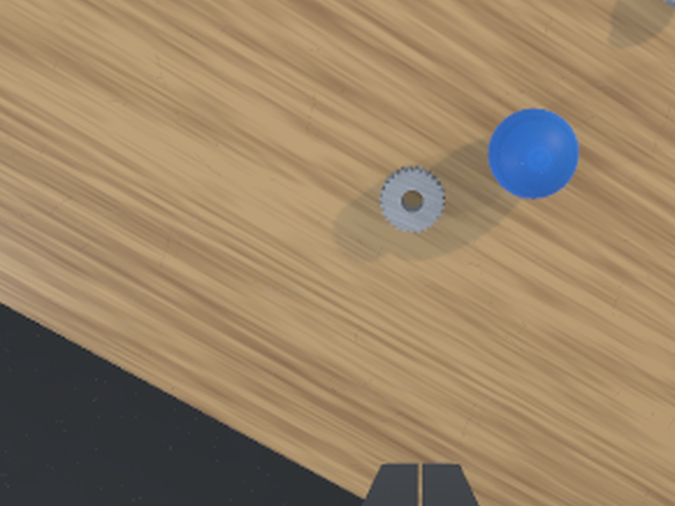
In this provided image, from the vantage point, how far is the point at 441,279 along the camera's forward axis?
38.1 cm

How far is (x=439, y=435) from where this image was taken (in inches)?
15.80

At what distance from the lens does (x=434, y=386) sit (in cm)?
39.5

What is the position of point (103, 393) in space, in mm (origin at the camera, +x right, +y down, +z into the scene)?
(-300, 182, 1014)

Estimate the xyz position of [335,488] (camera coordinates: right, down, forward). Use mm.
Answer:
(0, 338, 1081)

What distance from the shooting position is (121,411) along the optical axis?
99.8 cm

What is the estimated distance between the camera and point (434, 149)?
0.366m

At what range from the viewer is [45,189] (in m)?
0.395

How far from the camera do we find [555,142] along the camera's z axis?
319 millimetres

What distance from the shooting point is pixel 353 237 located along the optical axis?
38.2 cm
